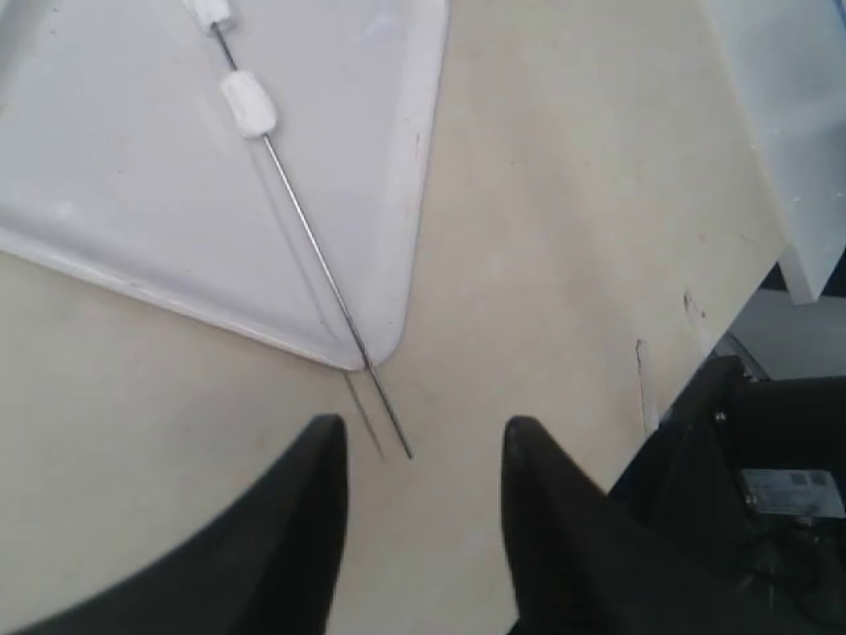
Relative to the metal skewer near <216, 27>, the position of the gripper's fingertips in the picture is lower.
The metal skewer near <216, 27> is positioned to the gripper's left.
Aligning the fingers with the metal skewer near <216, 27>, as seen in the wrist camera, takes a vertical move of 7.8 cm up.
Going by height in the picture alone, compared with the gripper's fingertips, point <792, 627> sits lower.
